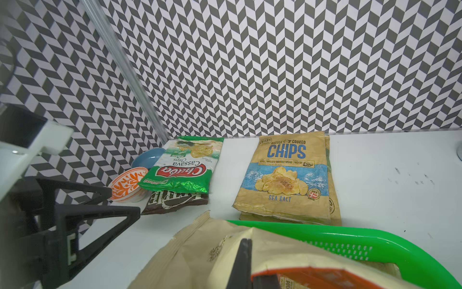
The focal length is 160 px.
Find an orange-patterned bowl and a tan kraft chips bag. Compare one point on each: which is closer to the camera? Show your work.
Orange-patterned bowl: pixel (127, 192), depth ≈ 47.0 cm
Tan kraft chips bag: pixel (284, 187), depth ≈ 40.6 cm
Depths: 40.6 < 47.0
Closer: tan kraft chips bag
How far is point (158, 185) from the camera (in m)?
0.44
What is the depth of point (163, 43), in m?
0.52
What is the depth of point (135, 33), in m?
0.52
